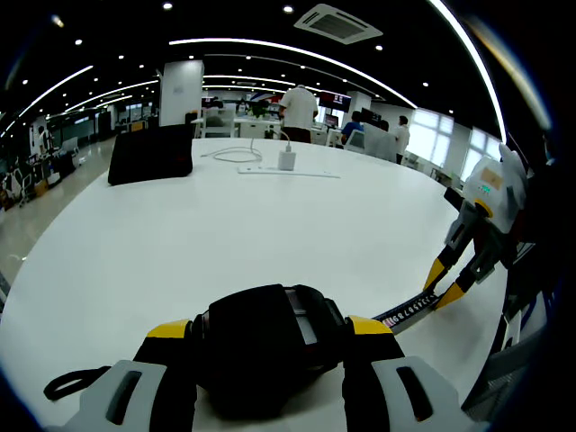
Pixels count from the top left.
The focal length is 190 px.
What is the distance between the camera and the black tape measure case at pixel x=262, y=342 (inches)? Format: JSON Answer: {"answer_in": 2.4}
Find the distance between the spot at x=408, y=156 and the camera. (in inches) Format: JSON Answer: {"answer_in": 178.0}
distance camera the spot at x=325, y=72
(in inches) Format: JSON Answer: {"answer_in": 160.7}
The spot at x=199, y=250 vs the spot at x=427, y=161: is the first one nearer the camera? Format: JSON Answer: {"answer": true}
